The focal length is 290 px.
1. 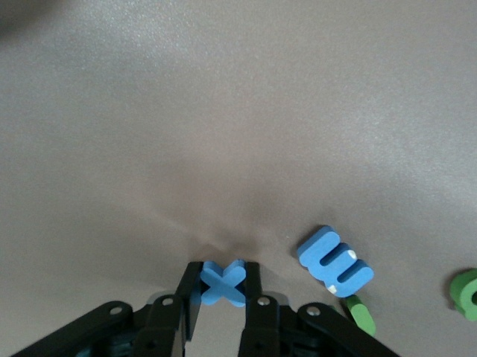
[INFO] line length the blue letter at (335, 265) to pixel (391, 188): 4.9 centimeters
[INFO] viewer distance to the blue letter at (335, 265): 14.8 centimeters
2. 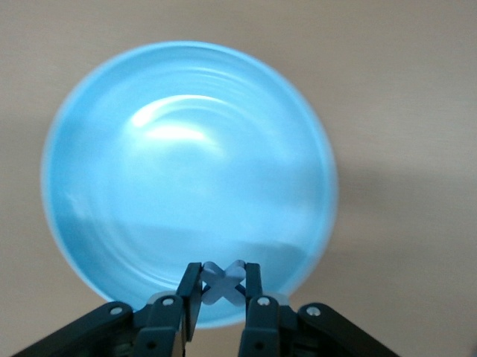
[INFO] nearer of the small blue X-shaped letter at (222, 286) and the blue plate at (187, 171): The small blue X-shaped letter
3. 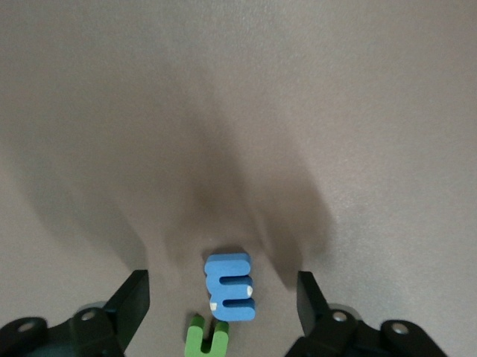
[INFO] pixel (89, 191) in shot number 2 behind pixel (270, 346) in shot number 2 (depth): 13.2 centimeters
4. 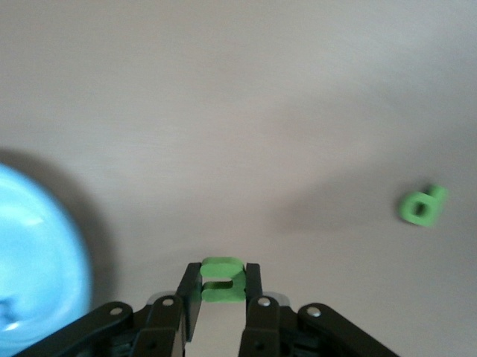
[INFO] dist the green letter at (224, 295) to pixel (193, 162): 11.1 centimeters
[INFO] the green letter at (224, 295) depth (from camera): 15.4 centimeters
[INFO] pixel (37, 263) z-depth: 24.8 centimeters
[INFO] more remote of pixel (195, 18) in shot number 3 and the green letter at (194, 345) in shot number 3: The green letter at (194, 345) in shot number 3
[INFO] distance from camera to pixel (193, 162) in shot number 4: 22.9 centimeters
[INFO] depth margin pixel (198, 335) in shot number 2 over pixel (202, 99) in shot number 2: 3.6 centimeters
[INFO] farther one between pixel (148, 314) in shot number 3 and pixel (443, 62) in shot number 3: Pixel (148, 314) in shot number 3
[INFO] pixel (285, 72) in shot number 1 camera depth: 13.3 centimeters
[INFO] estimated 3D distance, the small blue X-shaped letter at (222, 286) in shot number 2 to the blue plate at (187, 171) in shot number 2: 9.5 centimeters
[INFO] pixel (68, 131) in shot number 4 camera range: 23.2 centimeters
